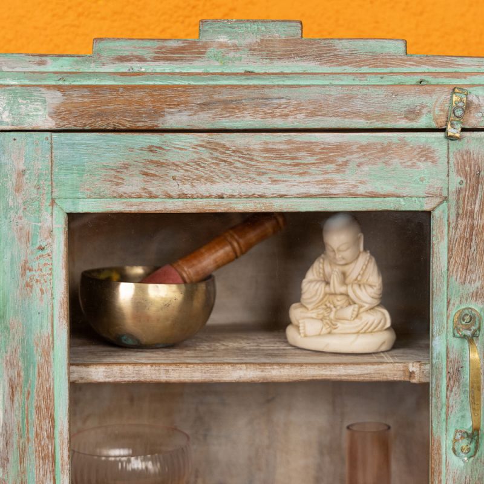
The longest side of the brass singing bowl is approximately 4.7 inches.
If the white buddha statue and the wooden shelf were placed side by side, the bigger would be the wooden shelf.
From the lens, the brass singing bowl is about 45.1 inches away.
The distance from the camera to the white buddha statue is 45.8 inches.
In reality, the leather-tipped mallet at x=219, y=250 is 1.0 inches wide.
